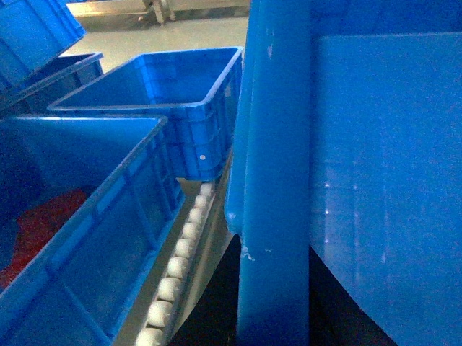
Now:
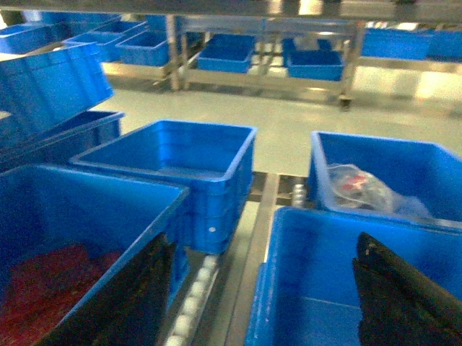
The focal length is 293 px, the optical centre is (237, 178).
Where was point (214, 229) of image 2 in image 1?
[204, 157]
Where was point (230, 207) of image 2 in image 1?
[220, 132]
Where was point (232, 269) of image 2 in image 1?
hidden
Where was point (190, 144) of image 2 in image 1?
[177, 73]
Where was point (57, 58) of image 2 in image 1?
out of view
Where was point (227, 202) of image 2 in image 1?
[213, 126]
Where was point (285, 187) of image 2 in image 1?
hidden
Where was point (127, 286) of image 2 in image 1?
on the gripper
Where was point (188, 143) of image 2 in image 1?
[174, 72]
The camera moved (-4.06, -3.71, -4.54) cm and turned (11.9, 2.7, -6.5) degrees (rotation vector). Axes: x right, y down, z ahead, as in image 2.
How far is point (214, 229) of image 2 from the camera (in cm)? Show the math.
Match in image 1: (204, 157)
Lens distortion: small
Corrected for the turn = (204, 157) rotated by (-11.9, -2.7, 6.5) degrees = (189, 214)
Shift in x = 189 - 214 = -25 px
Pixels from centre = 189 - 237 = -48 px
Depth = (focal length * move right - pixels from centre * move ahead) / shift = (293 * (-4.06) - (-48) * (-4.54)) / (-25) = (-1189.58 - 217.92) / (-25) = -1407.5 / (-25) = 56.3 cm
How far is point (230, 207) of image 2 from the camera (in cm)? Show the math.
Match in image 1: (220, 132)
Lens distortion: small
Corrected for the turn = (220, 132) rotated by (-11.9, -2.7, 6.5) degrees = (208, 191)
Shift in x = 208 - 230 = -22 px
Pixels from centre = 208 - 237 = -29 px
Depth = (focal length * move right - pixels from centre * move ahead) / shift = (293 * (-4.06) - (-29) * (-4.54)) / (-22) = (-1189.58 - 131.66) / (-22) = -1321.24 / (-22) = 60.1 cm
